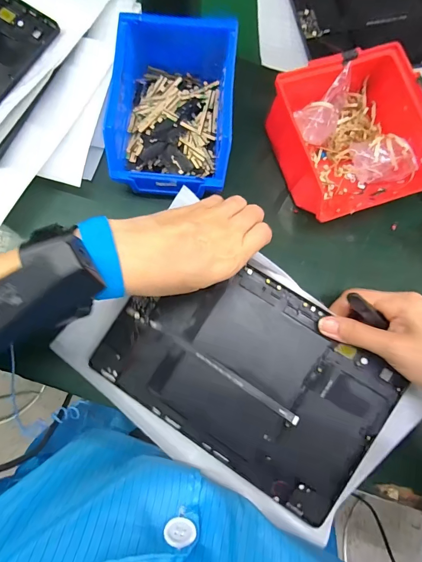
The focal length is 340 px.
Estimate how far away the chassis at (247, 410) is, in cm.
29.5
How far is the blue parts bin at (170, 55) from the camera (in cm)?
31.9
